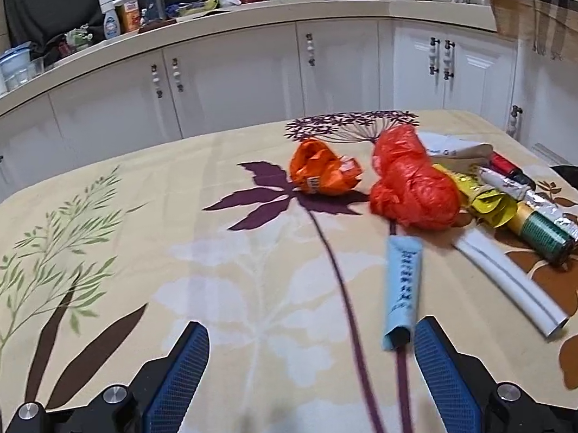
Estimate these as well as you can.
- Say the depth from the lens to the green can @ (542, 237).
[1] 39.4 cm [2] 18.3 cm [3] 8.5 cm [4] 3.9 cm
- [2] 18.3 cm
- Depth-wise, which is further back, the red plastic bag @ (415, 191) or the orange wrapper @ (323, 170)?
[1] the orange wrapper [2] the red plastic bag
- [1] the orange wrapper
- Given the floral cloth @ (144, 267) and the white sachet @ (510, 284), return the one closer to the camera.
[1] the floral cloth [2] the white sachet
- [2] the white sachet
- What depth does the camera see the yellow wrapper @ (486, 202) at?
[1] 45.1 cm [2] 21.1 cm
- [2] 21.1 cm
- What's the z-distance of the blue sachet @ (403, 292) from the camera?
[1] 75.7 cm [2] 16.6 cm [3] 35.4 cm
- [2] 16.6 cm
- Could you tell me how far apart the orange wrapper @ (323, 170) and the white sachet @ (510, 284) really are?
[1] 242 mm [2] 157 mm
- [2] 157 mm
